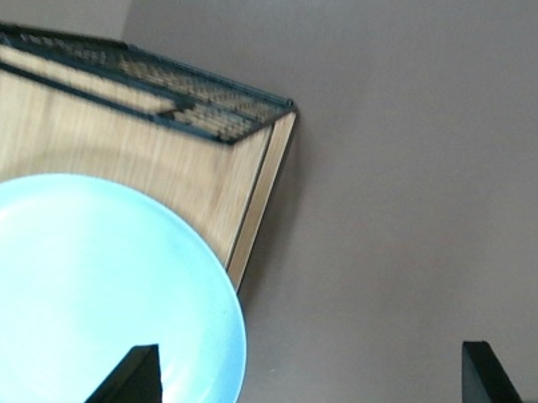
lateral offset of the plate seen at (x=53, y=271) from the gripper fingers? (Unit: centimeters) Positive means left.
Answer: 15.1
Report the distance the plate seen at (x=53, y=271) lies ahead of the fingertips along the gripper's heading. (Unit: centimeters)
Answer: 12.3
